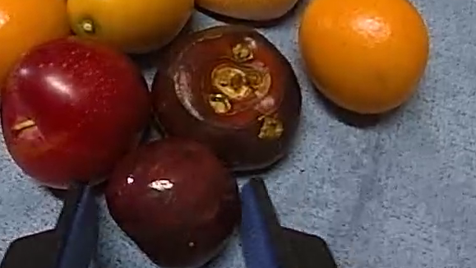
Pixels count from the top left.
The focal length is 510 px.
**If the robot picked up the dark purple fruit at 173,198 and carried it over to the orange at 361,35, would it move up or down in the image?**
Up

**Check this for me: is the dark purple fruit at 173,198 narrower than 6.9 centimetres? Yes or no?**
Yes

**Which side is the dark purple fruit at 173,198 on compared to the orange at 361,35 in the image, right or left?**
Left

